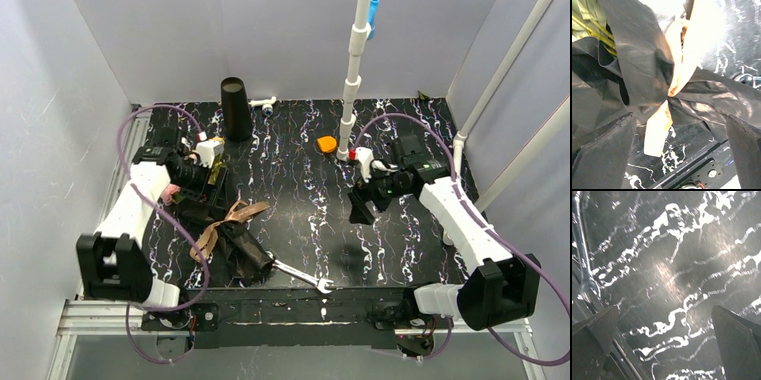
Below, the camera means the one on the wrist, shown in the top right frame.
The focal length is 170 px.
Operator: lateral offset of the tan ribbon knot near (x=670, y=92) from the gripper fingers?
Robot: 13 millimeters to the left
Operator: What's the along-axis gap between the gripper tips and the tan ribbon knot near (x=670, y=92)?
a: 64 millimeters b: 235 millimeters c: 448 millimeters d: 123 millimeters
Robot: a
